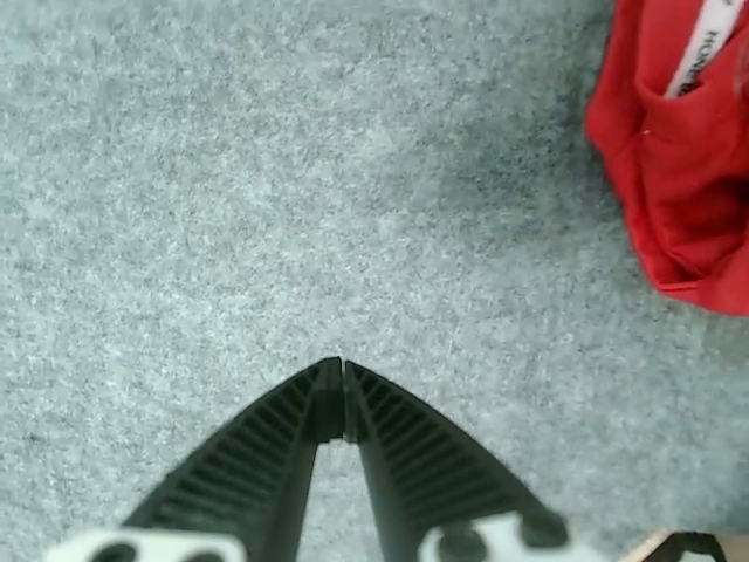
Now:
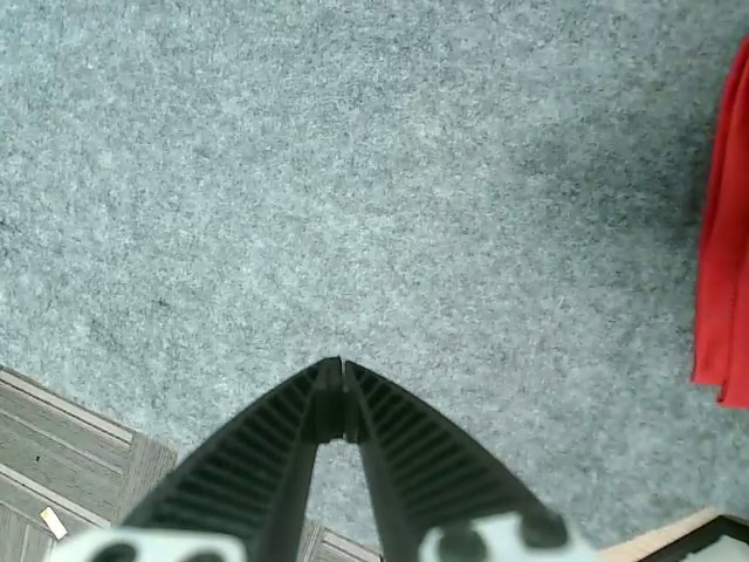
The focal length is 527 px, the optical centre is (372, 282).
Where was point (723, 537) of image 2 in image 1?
[686, 554]
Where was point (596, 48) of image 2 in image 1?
[411, 58]
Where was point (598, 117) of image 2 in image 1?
[434, 136]
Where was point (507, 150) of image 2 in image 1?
[347, 193]
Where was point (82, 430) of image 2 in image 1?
hidden
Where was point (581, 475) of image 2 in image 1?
hidden
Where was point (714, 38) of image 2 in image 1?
[536, 18]
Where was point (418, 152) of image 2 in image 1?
[252, 216]
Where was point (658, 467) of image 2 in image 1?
[598, 499]
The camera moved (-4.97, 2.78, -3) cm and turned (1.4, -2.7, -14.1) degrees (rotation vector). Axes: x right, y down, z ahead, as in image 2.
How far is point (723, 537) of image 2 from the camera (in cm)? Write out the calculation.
In image 1: (686, 554)
Lens distortion: small
With the camera's turn undone = (686, 554) rotated by (-1.4, 2.7, 14.1) degrees = (644, 653)
Shift in y = 653 - 537 = 116 px
Pixels from centre = 653 - 282 = 371 px
Depth = (focal length · move down - pixels from centre · move ahead) / shift = (527 · 2.78 - 371 · (-3)) / 116 = (1465.06 - (-1113)) / 116 = 2578.06 / 116 = 22.2 cm
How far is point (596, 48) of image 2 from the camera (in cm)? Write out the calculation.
In image 1: (411, 58)
Lens distortion: small
With the camera's turn undone = (411, 58) rotated by (-1.4, 2.7, 14.1) degrees = (487, 91)
Shift in x = 487 - 596 = -109 px
Pixels from centre = 487 - 372 = 115 px
Depth = (focal length · move right - pixels from centre · move ahead) / shift = (527 · (-4.97) - 115 · (-3)) / (-109) = (-2619.19 - (-345)) / (-109) = -2274.19 / (-109) = 20.9 cm
